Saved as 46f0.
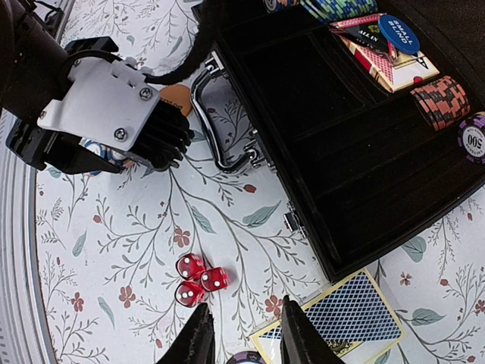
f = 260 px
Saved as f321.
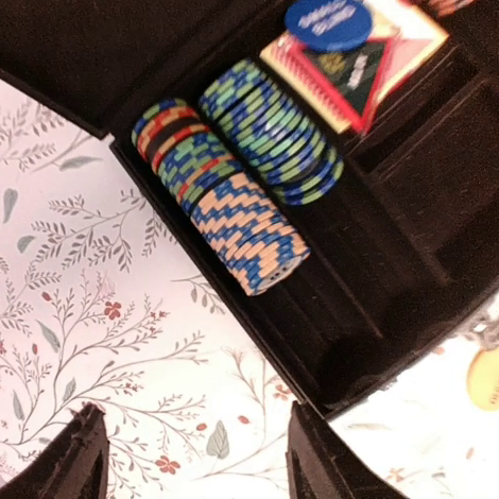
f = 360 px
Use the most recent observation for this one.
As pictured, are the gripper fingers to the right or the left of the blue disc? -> Left
